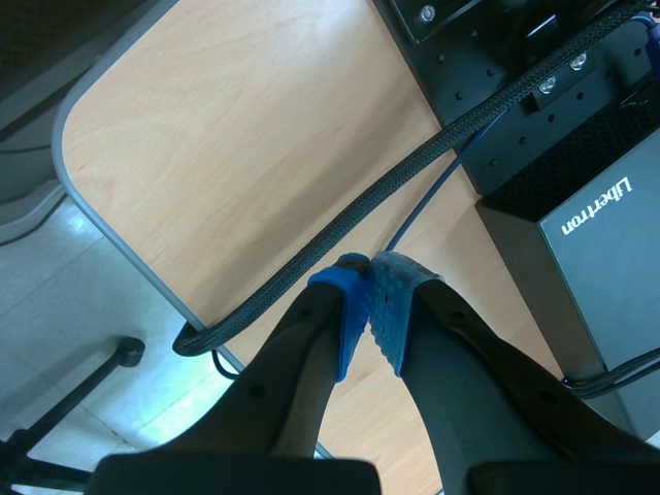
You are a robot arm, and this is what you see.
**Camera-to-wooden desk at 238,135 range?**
Approximately 28.3 centimeters.

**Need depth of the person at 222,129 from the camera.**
Person not found.

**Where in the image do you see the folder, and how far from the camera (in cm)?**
Not found.

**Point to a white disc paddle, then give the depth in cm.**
Can't see any white disc paddle.

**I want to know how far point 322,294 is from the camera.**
Approximately 10.0 centimeters.

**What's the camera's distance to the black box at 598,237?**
Approximately 28.4 centimeters.

